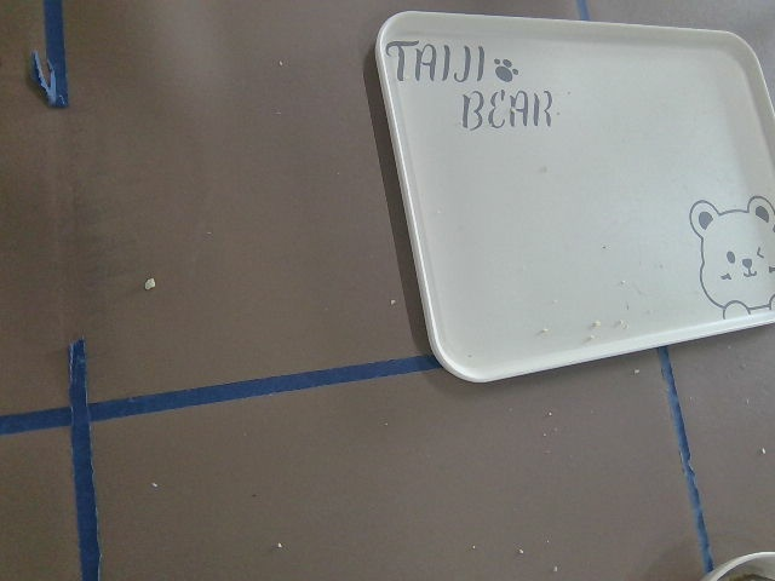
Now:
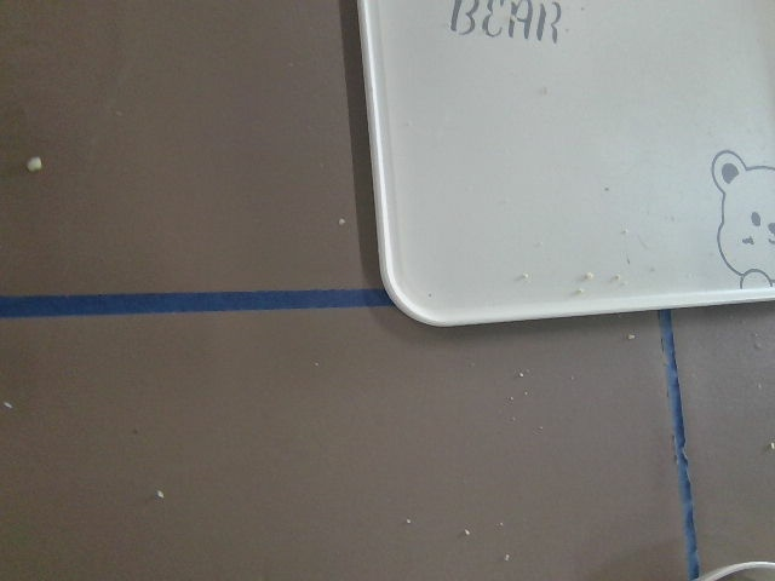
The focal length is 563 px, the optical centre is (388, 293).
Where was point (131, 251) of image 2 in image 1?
[232, 346]
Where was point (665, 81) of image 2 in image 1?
[643, 148]
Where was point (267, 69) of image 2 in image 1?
[322, 182]
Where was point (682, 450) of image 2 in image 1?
[688, 463]
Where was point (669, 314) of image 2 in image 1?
[666, 349]
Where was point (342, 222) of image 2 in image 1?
[393, 302]
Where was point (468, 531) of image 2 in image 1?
[522, 551]
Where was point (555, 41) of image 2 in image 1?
[549, 125]
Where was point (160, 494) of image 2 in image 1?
[279, 545]
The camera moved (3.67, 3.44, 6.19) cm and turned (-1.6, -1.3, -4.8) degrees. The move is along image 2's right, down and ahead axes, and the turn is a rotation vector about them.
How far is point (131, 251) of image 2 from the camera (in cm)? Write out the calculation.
Match in image 1: (232, 346)
Lens distortion: small
With the camera's turn undone = (232, 346) rotated by (1.6, 1.3, 4.8) degrees = (243, 317)
Parallax in x = 243 - 131 = 112 px
Pixels from centre = 243 - 388 = -145 px
Depth = (focal length * move right - pixels from centre * move ahead) / parallax = (563 * 3.67 - (-145) * 6.19) / 112 = (2066.21 - (-897.55)) / 112 = 2963.76 / 112 = 26.5 cm
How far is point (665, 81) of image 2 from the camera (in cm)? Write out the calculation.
Match in image 1: (643, 148)
Lens distortion: small
With the camera's turn undone = (643, 148) rotated by (1.6, 1.3, 4.8) degrees = (673, 152)
Parallax in y = 152 - 81 = 71 px
Pixels from centre = 152 - 293 = -141 px
Depth = (focal length * move down - pixels from centre * move ahead) / parallax = (563 * 3.44 - (-141) * 6.19) / 71 = (1936.72 - (-872.79)) / 71 = 2809.51 / 71 = 39.6 cm
